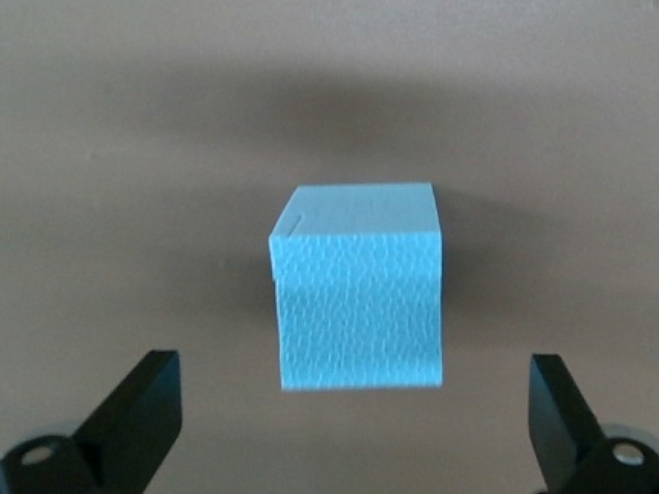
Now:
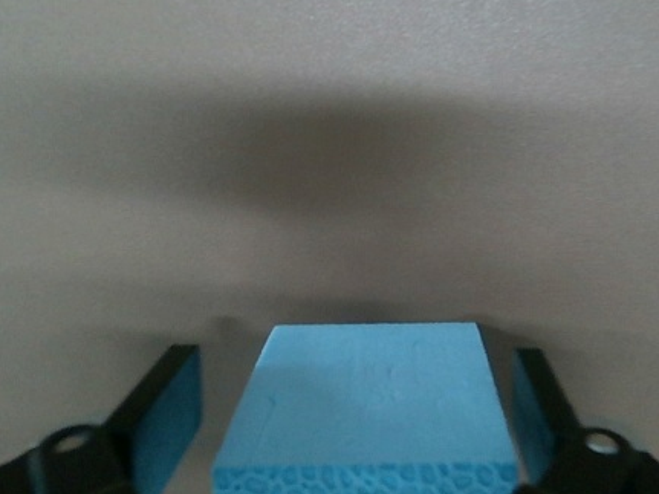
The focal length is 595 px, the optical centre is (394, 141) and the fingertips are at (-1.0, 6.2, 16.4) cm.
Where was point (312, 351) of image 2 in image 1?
[322, 197]
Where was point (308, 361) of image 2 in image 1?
[319, 202]
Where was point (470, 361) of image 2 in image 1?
[423, 199]
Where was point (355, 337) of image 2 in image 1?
[351, 190]
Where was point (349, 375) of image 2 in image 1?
[346, 208]
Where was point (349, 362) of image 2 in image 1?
[346, 201]
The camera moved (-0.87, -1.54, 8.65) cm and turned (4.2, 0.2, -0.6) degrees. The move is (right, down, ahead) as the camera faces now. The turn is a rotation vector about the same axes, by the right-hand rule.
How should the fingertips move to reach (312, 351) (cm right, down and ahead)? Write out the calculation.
In image 1: (322, 197)
Lens distortion: small
Corrected for the turn = (322, 197) rotated by (-4.2, -0.2, 0.6) degrees = (318, 241)
Disparity in y = 241 − 351 = -110 px
Pixels from centre = 241 − 141 = 100 px
Depth = (focal length × move down − pixels from centre × move ahead) / disparity = (595 × (-1.54) − 100 × 8.65) / (-110) = (-916.3 − 865) / (-110) = -1781.3 / (-110) = 16.2 cm
Right of the camera = (x − centre x) × depth / focal length = (312 − 394) × 16.2 / 595 = -2.2 cm
Down from the camera = (y − centre y) × depth / focal length = (351 − 141) × 16.2 / 595 = 5.7 cm
Offset = (right, down, depth) − fingertips = (-2.2, 5.7, 16.2) − (-1.0, 6.2, 16.4) = (-1.2, -0.5, -0.2) cm
Is that point where the fingertips would close? yes
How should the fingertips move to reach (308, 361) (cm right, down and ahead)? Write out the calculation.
In image 1: (319, 202)
Lens distortion: small
Corrected for the turn = (319, 202) rotated by (-4.2, -0.2, 0.6) degrees = (315, 246)
Disparity in y = 246 − 361 = -115 px
Pixels from centre = 246 − 141 = 105 px
Depth = (focal length × move down − pixels from centre × move ahead) / disparity = (595 × (-1.54) − 105 × 8.65) / (-115) = (-916.3 − 908.25) / (-115) = -1824.55 / (-115) = 15.9 cm
Right of the camera = (x − centre x) × depth / focal length = (308 − 394) × 15.9 / 595 = -2.3 cm
Down from the camera = (y − centre y) × depth / focal length = (361 − 141) × 15.9 / 595 = 5.9 cm
Offset = (right, down, depth) − fingertips = (-2.3, 5.9, 15.9) − (-1.0, 6.2, 16.4) = (-1.3, -0.3, -0.5) cm
Is that point where the fingertips would close? yes
